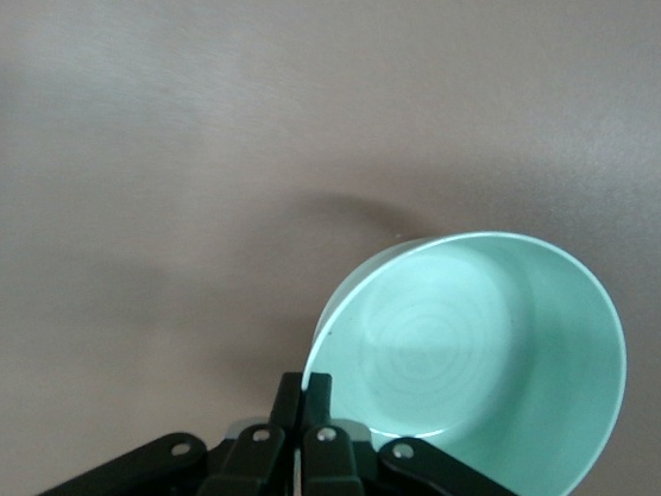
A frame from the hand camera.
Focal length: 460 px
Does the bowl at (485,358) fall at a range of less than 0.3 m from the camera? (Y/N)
Y.
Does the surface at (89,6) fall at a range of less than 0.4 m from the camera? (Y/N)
Y.
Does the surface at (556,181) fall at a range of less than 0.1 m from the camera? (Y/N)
N.
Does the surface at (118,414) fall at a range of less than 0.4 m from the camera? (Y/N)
Y.
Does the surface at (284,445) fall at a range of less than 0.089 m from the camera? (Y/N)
N.
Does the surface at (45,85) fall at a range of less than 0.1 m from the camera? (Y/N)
N.
